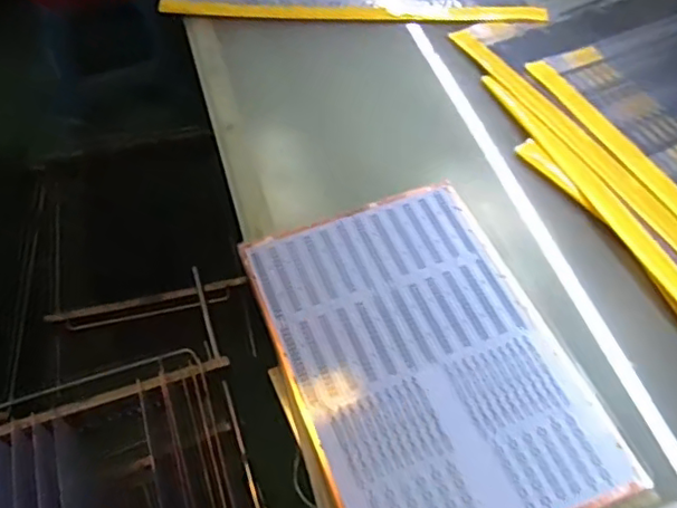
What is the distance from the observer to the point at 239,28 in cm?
98.4

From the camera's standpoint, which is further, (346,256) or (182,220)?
(182,220)

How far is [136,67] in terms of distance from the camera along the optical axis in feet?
6.14

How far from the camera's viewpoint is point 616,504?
0.62m

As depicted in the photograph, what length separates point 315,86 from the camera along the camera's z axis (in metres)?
1.02

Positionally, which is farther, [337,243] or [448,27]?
[448,27]

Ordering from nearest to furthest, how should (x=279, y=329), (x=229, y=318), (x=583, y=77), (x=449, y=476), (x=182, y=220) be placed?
(x=449, y=476) < (x=279, y=329) < (x=583, y=77) < (x=229, y=318) < (x=182, y=220)

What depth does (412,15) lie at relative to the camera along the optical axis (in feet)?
3.27

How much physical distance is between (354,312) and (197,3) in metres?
0.57

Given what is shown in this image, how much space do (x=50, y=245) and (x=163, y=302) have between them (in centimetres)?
38.5

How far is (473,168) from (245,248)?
581 mm

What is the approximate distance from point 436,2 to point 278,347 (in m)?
0.61

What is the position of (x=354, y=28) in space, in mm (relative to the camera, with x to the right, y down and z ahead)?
(24, -347, 1004)

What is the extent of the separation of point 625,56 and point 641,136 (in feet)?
0.57

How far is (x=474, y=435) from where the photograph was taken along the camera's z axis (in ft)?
2.12

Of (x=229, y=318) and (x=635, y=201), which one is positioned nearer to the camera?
(x=635, y=201)

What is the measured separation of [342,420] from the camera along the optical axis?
2.127ft

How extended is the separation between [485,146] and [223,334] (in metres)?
0.62

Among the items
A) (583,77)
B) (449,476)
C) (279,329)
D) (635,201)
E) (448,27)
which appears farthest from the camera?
(448,27)

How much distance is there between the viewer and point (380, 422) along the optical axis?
0.65m

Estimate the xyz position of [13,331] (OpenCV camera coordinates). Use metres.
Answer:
(-0.655, 0.155, 1.306)

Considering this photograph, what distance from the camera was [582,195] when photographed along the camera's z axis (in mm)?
801

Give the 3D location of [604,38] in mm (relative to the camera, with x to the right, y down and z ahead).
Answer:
(384, -312, 963)
